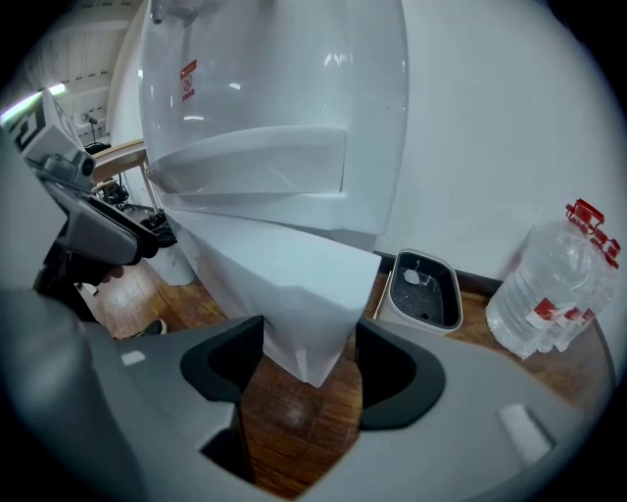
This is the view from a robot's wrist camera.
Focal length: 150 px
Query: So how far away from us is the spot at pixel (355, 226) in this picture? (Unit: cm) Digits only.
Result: 9.9
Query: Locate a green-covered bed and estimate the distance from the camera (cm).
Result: green-covered bed not found
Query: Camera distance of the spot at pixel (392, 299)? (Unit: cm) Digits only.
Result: 26.0
